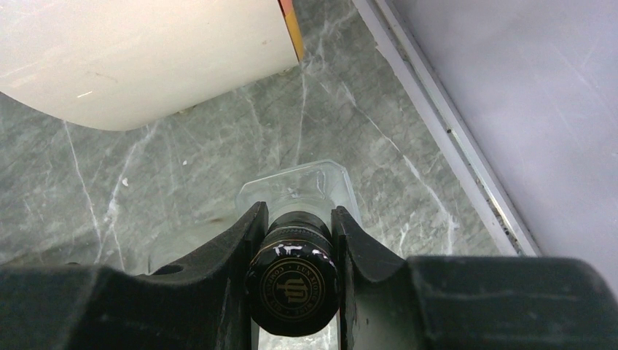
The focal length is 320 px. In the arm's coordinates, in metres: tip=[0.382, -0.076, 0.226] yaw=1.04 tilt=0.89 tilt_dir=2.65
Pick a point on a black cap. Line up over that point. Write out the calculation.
Black cap: at (292, 275)
Spot straight below the gripper: (302, 213)
Offset right in the picture ~ 0.001 m
Offset up in the picture ~ -0.013 m
Picture right, in the arm's axes = (cos(yaw), sin(yaw)) = (cos(1.04), sin(1.04)) = (0.506, 0.862)
Picture up, in the arm's axes = (-sin(yaw), cos(yaw)) = (-0.862, 0.506)
Move = offset right * picture right + offset up * picture up = 0.001 * (0.506, 0.862) + (-0.013) * (-0.862, 0.506) = (0.012, -0.006) m
Goal = tip + move = (0.382, -0.076) + (0.012, -0.006) = (0.394, -0.082) m
Distance to move = sqrt(0.012**2 + (-0.006)**2) = 0.013 m
Already lined up (within 0.02 m)? 0.013 < 0.02, so yes
